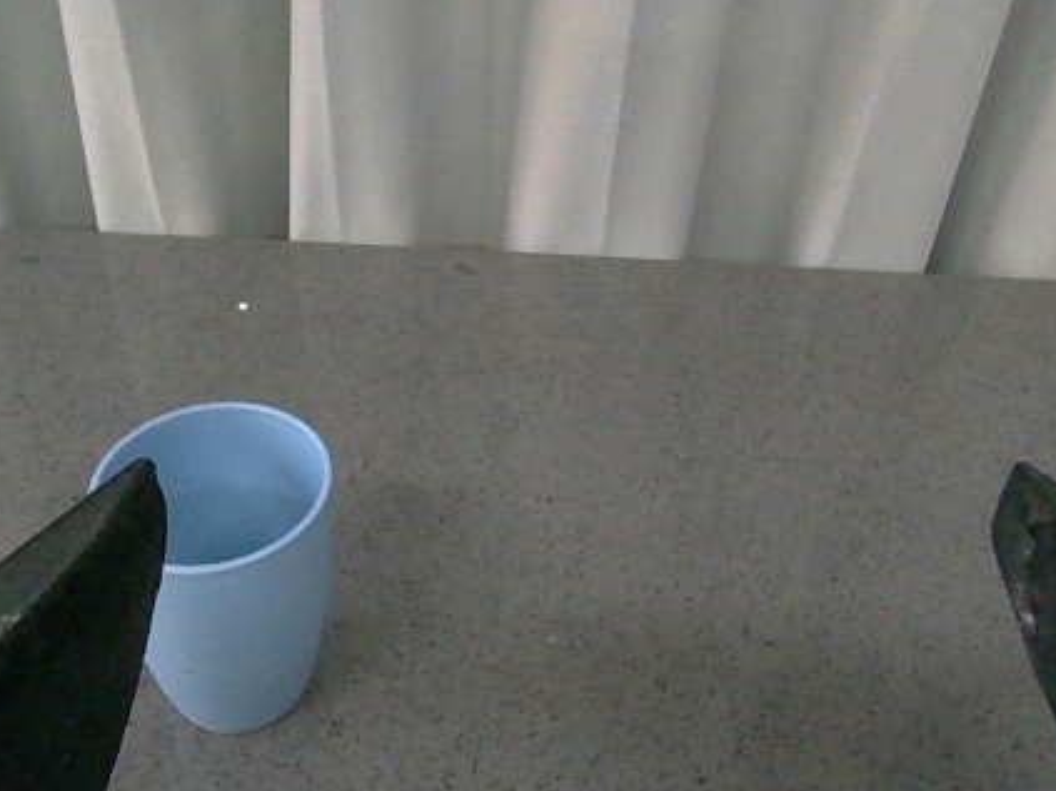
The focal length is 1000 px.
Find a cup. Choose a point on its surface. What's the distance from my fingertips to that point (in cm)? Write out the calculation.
Where the fingertips would meet: pixel (565, 499), depth ≈ 10.2 cm
Cup: pixel (243, 472), depth ≈ 37.8 cm
Forward = object depth − fingertip depth = 37.8 − 10.2 = 27.6 cm
Right of the fingertips ≈ -9.8 cm
Down from the fingertips ≈ 4.8 cm
Distance = √(forward² + right² + down²) = √(27.6² + (-9.8)² + 4.8²) = 29.7 cm
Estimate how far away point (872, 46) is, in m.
0.580
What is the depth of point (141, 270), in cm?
64.8
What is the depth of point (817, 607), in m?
0.425
